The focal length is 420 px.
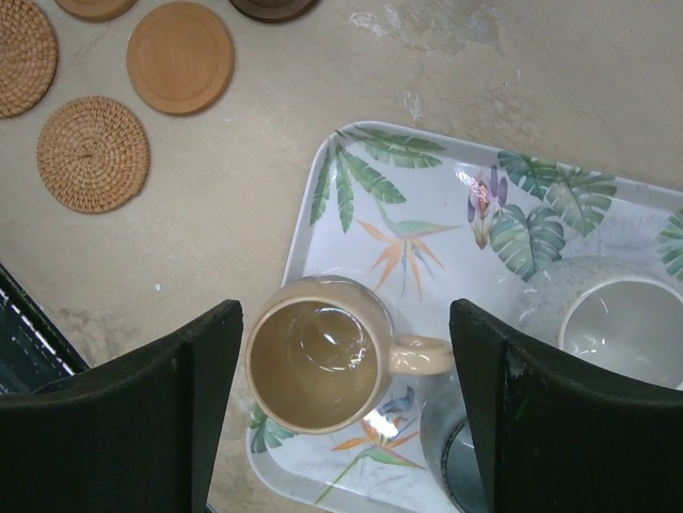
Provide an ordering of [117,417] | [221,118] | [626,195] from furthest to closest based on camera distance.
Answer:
[221,118], [626,195], [117,417]

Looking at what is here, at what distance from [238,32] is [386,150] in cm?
15.6

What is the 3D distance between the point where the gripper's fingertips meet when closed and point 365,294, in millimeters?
126

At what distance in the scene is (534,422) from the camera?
0.083 m

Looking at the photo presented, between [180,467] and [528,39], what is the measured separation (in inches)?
14.17

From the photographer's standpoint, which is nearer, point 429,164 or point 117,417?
point 117,417

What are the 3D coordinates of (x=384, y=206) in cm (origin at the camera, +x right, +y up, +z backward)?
(2.8, 4.4, -33.2)

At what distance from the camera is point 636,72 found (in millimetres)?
314

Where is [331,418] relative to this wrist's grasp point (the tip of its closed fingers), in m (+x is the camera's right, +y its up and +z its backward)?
(-0.010, -0.082, -0.112)

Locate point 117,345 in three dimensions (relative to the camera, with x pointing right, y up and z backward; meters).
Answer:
(-0.202, -0.073, -0.364)

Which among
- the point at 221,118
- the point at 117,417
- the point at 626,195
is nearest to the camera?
the point at 117,417

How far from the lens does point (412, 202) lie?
0.329 meters

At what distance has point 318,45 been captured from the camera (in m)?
0.334

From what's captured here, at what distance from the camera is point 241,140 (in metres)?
0.344

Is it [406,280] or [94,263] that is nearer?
[406,280]

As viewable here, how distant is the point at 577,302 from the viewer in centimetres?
23.6

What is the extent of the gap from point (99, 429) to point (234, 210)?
0.296 meters

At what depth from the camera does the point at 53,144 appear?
1.167ft

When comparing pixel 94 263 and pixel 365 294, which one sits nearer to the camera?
pixel 365 294

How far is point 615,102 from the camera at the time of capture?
317 mm

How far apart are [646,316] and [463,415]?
0.138m

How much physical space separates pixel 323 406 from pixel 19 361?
0.291 meters

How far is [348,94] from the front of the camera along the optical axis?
0.334m

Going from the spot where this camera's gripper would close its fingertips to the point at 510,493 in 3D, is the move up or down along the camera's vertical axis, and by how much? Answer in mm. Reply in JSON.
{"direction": "down", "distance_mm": 38}

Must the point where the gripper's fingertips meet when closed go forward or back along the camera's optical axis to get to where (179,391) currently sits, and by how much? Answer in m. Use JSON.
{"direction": "back", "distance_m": 0.054}

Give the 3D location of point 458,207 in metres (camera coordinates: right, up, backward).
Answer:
(0.085, 0.042, -0.326)

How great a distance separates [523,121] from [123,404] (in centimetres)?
33.4
